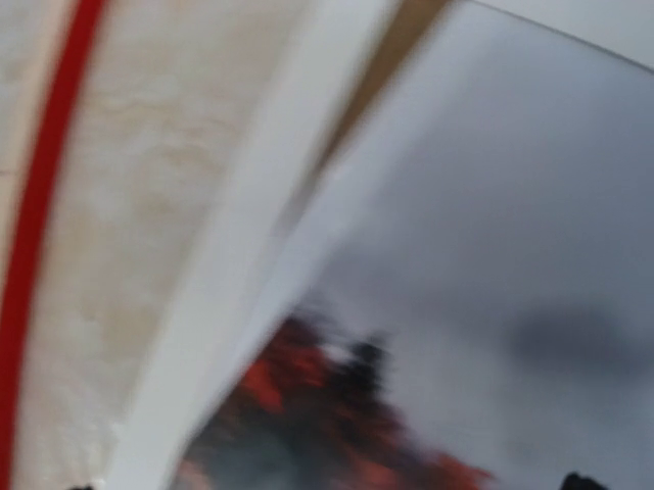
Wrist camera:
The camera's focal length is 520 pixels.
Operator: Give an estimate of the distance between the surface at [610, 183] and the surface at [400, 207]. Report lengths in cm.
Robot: About 6.9 cm apart.
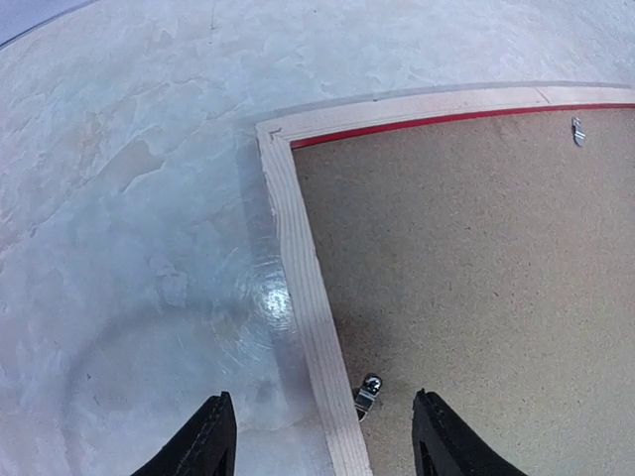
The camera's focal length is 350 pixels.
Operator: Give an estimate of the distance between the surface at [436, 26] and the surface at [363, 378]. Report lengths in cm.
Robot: About 23.5 cm apart.
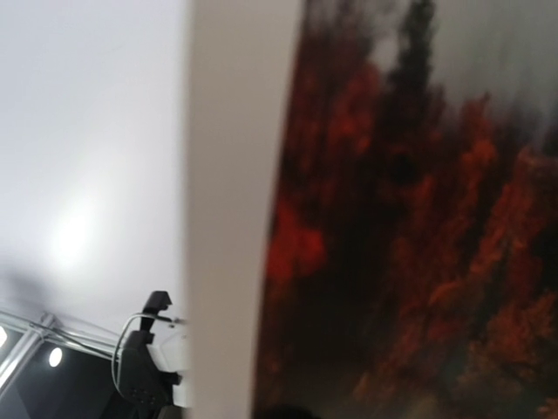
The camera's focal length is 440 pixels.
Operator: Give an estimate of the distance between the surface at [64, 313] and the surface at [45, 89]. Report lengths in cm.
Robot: About 49.6 cm apart.
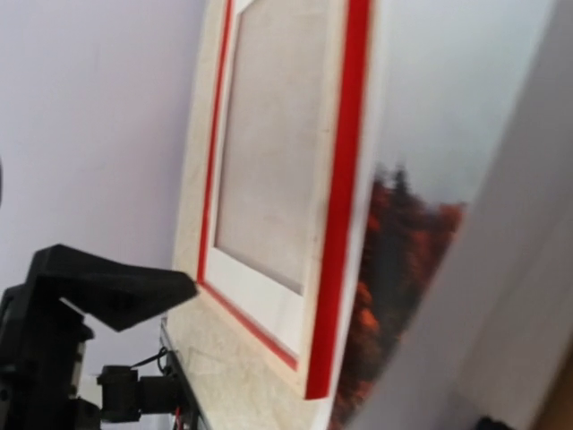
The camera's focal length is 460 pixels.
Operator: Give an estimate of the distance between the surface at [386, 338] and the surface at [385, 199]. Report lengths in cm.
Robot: About 8.4 cm apart.
